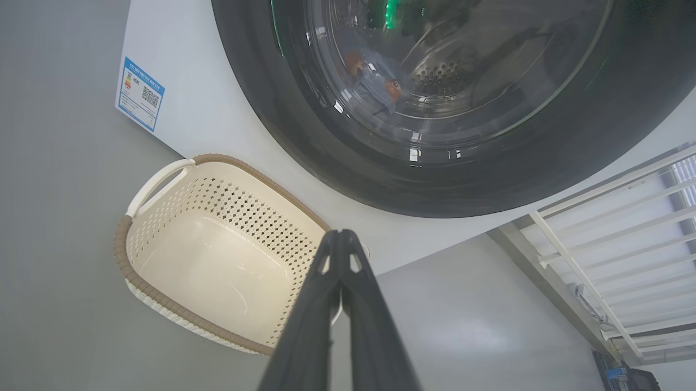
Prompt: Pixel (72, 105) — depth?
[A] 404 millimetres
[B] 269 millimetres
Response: A

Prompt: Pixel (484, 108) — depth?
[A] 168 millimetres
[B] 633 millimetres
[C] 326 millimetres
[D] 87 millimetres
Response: C

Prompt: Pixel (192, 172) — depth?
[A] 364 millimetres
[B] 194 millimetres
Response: A

